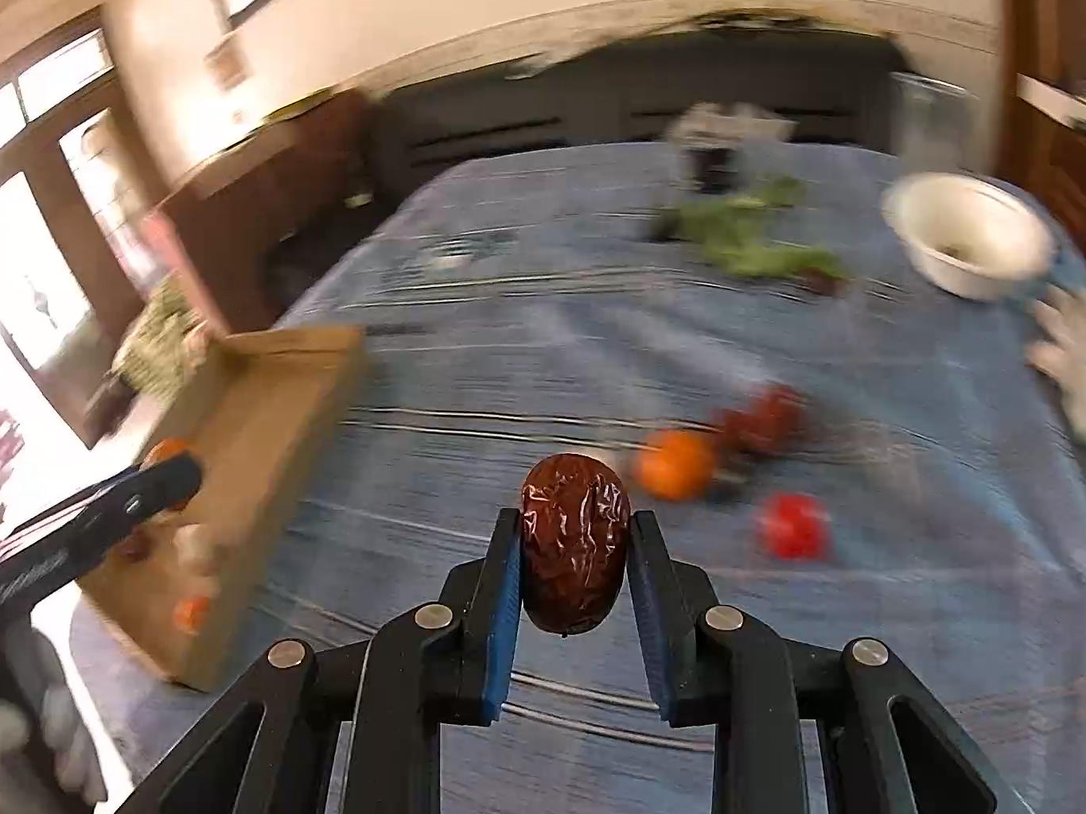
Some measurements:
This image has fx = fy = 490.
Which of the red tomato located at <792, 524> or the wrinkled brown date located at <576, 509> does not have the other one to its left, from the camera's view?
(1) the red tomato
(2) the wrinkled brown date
(2)

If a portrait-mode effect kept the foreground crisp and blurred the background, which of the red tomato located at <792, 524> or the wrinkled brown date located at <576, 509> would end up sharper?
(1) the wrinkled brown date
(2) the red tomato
(1)

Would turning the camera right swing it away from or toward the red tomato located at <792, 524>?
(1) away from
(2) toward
(2)

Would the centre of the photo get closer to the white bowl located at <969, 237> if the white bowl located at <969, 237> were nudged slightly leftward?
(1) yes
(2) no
(1)

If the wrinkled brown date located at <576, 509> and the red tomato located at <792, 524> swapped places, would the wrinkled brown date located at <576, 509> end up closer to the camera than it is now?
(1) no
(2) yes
(1)

